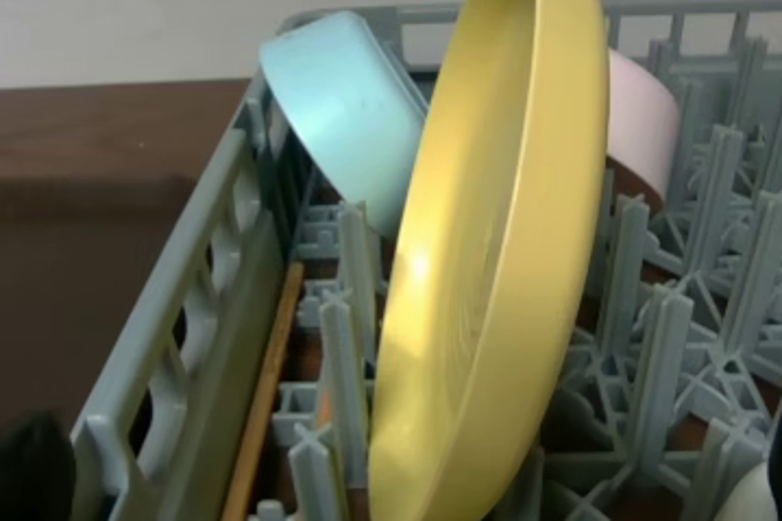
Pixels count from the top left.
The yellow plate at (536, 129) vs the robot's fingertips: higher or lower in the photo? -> Higher.
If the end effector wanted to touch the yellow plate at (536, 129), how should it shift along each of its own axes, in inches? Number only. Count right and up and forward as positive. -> [+1.0, +1.1, +2.4]
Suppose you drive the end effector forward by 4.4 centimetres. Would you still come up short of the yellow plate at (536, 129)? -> Yep.
